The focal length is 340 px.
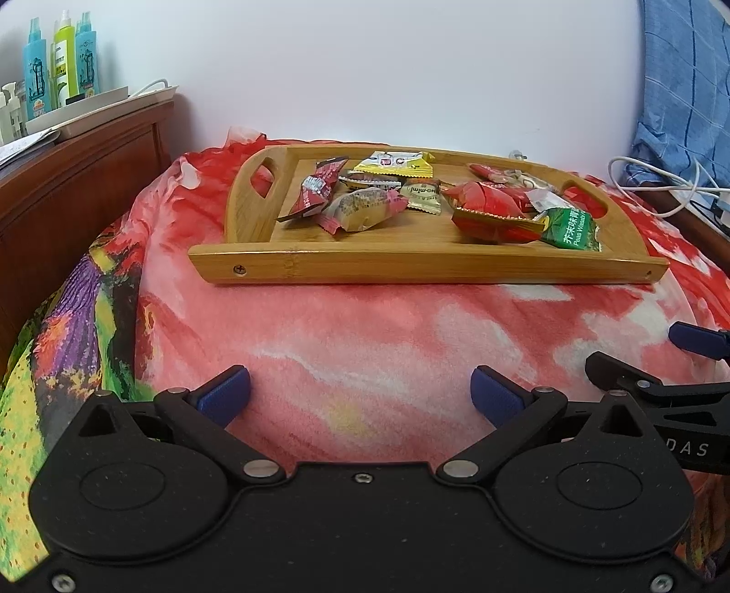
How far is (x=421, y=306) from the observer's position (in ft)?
0.627

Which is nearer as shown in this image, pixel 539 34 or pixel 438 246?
pixel 438 246

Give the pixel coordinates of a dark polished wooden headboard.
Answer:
(78, 183)

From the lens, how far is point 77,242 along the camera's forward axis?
0.264m

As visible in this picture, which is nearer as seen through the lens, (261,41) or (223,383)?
(223,383)

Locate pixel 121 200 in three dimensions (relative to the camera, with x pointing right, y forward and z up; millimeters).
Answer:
(-310, 346, 112)

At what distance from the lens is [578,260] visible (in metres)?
0.200

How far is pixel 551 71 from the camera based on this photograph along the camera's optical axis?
47.8 cm

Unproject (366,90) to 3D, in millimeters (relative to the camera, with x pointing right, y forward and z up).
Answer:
(6, 513, 336)

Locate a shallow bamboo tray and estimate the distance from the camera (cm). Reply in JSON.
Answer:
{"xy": [411, 269], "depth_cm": 19.7}

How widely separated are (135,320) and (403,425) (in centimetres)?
15.9

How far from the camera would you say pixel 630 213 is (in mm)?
396

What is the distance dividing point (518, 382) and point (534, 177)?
11.43 inches

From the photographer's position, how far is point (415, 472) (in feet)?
0.196

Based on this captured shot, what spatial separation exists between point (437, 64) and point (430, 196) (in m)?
0.372

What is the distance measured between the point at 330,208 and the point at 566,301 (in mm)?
176

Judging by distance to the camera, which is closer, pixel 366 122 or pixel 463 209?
pixel 463 209

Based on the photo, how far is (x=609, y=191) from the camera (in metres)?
0.500

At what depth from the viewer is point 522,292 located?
206mm

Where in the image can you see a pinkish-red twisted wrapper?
(315,189)

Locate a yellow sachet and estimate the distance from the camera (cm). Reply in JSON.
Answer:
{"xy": [395, 165], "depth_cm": 31.1}
